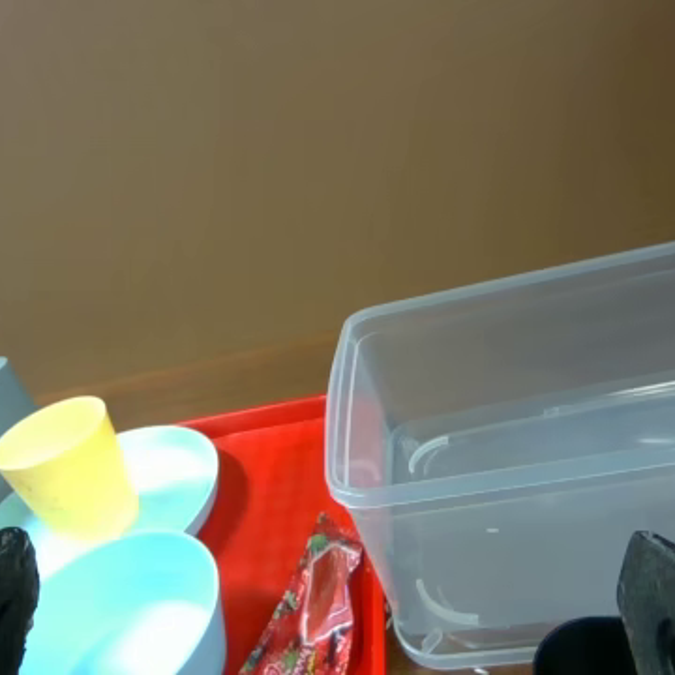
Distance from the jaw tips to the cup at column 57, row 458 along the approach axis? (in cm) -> 22.6
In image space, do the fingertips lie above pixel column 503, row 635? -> yes
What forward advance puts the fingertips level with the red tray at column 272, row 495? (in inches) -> 10.2
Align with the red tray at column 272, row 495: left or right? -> left
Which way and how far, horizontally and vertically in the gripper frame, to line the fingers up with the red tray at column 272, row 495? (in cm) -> left by 3.9, down by 20.0
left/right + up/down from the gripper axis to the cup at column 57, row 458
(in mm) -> left by 164, down by 146
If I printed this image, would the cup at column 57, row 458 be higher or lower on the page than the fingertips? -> higher
